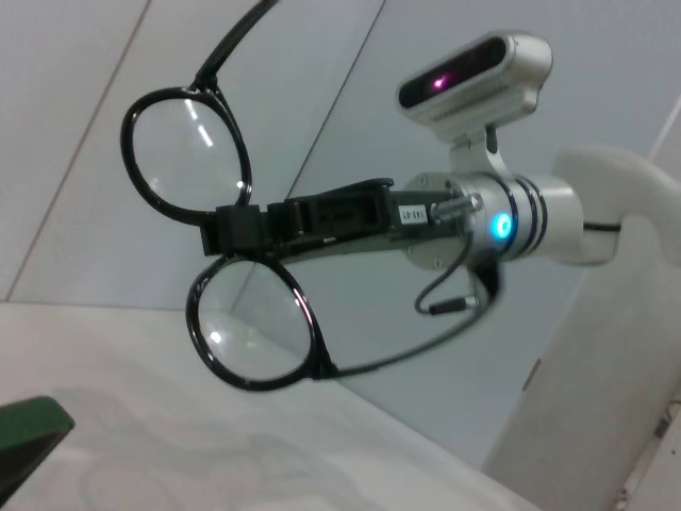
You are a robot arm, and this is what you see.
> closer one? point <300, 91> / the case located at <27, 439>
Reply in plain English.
The case located at <27, 439>, it seems.
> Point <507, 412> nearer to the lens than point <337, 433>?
no
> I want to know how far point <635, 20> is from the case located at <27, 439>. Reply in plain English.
The distance is about 772 millimetres.
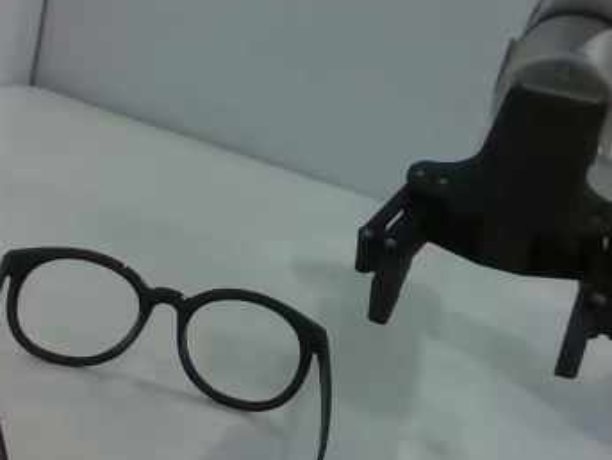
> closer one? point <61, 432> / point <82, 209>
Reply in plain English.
Point <61, 432>, it seems.
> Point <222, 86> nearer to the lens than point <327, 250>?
no
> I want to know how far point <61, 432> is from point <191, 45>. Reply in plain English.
The distance is about 538 millimetres.
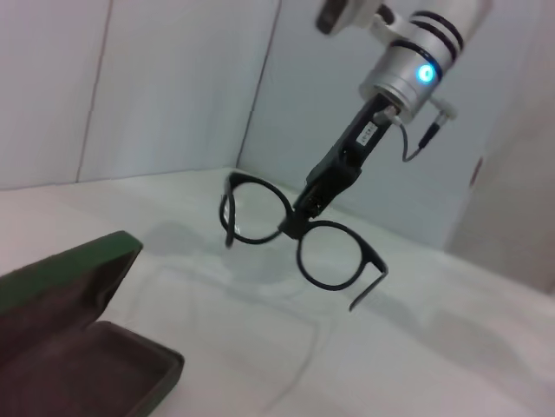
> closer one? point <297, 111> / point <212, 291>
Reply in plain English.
Point <212, 291>, it seems.
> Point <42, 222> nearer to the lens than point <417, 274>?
yes
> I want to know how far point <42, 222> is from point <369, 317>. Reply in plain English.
The distance is about 320 millimetres.
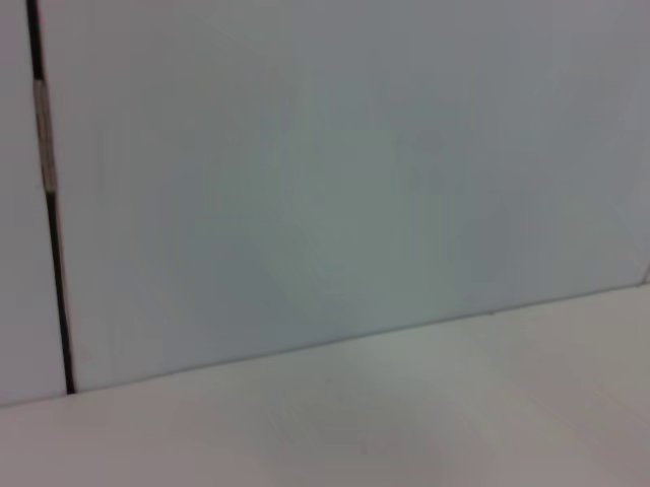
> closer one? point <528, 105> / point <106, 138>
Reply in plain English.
Point <106, 138>, it seems.
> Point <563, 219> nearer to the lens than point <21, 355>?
no
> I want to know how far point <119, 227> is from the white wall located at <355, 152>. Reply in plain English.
The distance is about 113 millimetres.
